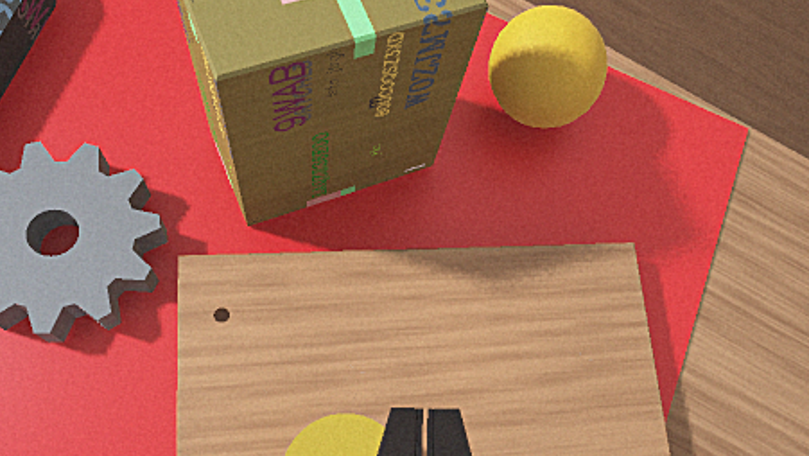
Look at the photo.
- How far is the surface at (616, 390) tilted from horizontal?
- 0°
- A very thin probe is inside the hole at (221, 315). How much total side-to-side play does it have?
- 0.5 centimetres
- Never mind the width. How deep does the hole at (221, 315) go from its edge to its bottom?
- 0.4 centimetres
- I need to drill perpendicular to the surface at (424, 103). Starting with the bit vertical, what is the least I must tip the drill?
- 90°
